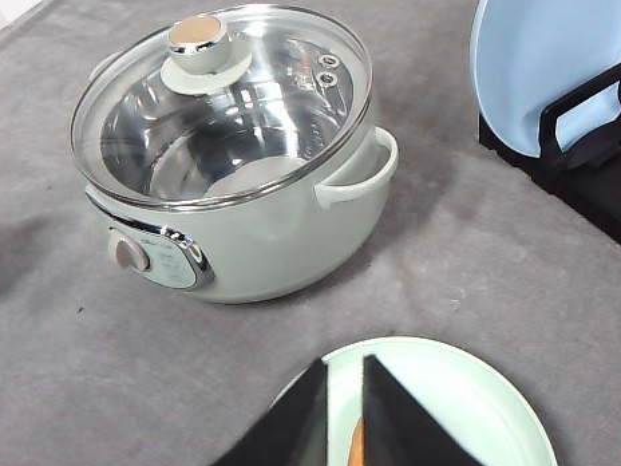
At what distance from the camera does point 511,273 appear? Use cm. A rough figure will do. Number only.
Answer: 49
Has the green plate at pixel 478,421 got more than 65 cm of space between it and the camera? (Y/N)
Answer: N.
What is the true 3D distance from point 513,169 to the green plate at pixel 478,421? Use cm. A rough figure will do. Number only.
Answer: 25
